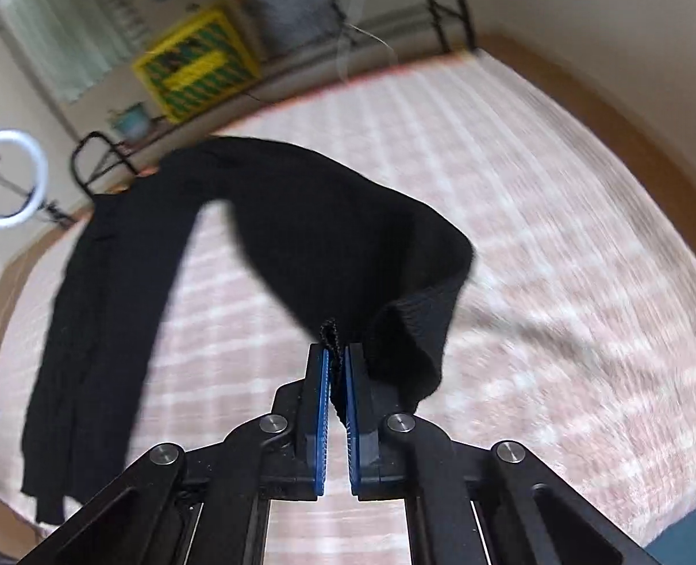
Q: Is pixel <89, 302> less than 91 cm out from the lens?
A. No B. Yes
A: B
Q: distance from pixel <534, 139> to pixel <125, 213>?
A. 60.4 cm B. 119.1 cm C. 234.8 cm D. 30.6 cm
A: A
Q: Relative to pixel <384, 409>, how far back does pixel <125, 213> sit?
A. 79.6 cm B. 22.6 cm C. 42.4 cm D. 149.5 cm
A: C
Q: Could you check which is nearer to the camera, pixel <284, 109> or pixel <534, 139>?
A. pixel <284, 109> B. pixel <534, 139>
A: B
Q: What is the direct line distance between pixel <576, 124> and pixel <384, 409>?
A. 38.3 cm B. 18.5 cm C. 8.9 cm
A: A
Q: Compute the depth of pixel <576, 124> in camera coordinates.
A. 64.4 cm B. 6.6 cm C. 30.1 cm D. 14.1 cm
A: C
Q: depth of pixel <425, 45>
A. 61.3 cm B. 110.3 cm
A: B
